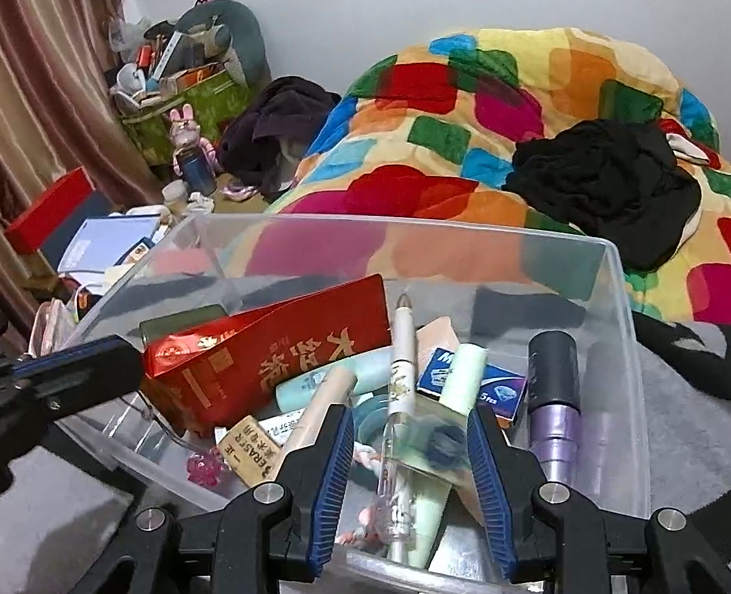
[request] how far is it the dark cap near column 553, row 369 to the colourful quilt near column 576, row 72
[reply] 70.8 cm
[request] how far is it pixel column 94, row 400 to the red foil packet near column 271, row 356
[reply] 9.7 cm
[request] how far is it the white pen near column 397, row 382 to the black garment near column 602, row 174
[reply] 50.7 cm
[request] how far is it pixel column 135, row 189 to the pale green tube near column 466, row 375
[reply] 190.8 cm
[request] how far is it pixel column 516, row 309 to pixel column 334, row 14
[reply] 171.1 cm
